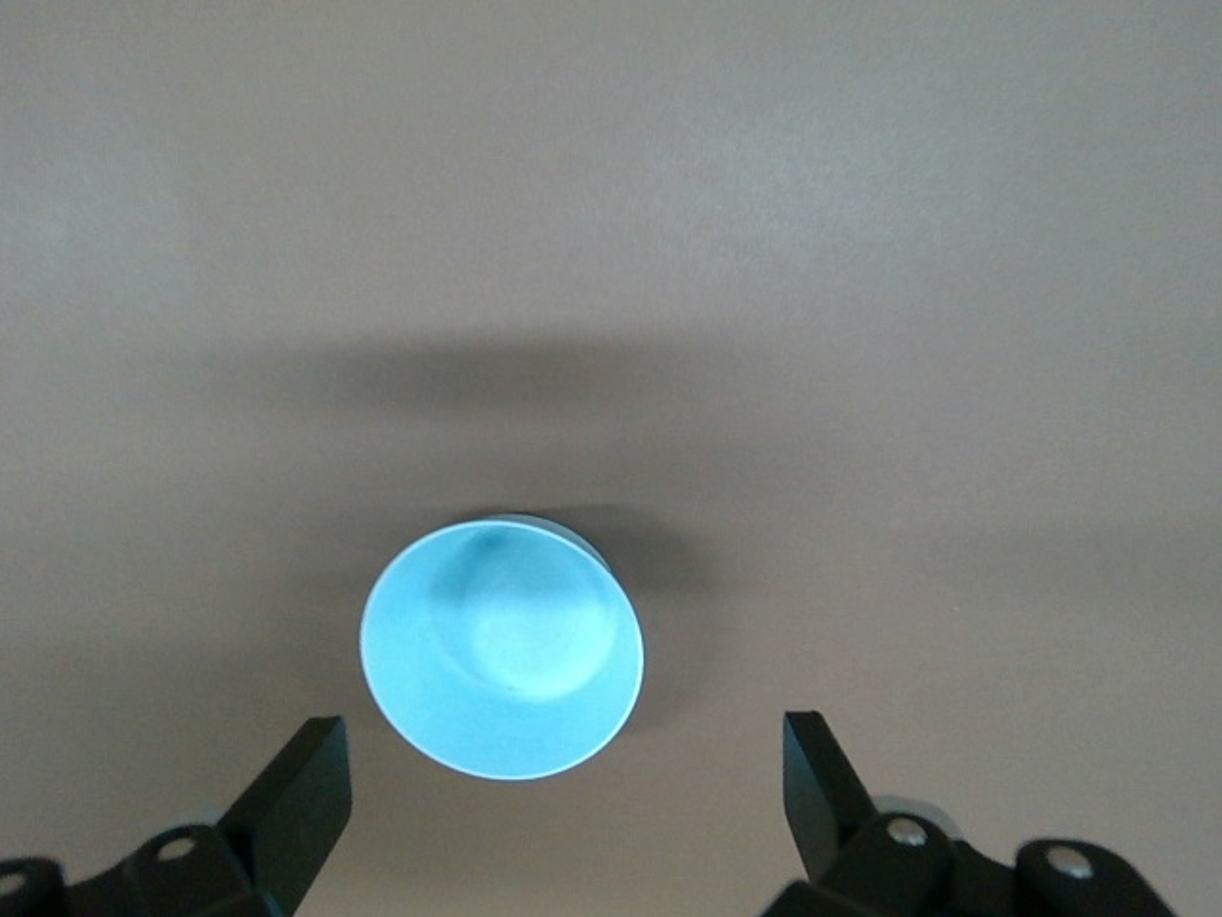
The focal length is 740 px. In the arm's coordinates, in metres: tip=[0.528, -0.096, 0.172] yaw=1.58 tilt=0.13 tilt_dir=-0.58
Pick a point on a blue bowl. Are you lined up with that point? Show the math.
Blue bowl: at (503, 650)
Spot straight below the gripper: (616, 504)
Error right in the picture ≈ -0.056 m
Error up in the picture ≈ -0.072 m
Picture right, in the arm's axes = (cos(yaw), sin(yaw)) = (cos(1.58), sin(1.58)) = (-0.009, 1.000)
Picture up, in the arm's axes = (-sin(yaw), cos(yaw)) = (-1.000, -0.009)
Move = error right × picture right + error up × picture up = -0.056 × (-0.009, 1.000) + (-0.072) × (-1.000, -0.009) = (0.073, -0.055) m
Target = tip + move = (0.528, -0.096) + (0.073, -0.055) = (0.601, -0.151) m
Length of the move = √(0.073² + (-0.055)²) = 0.091 m
Lined up (within 0.02 m)? 0.091 ≥ 0.02, so no
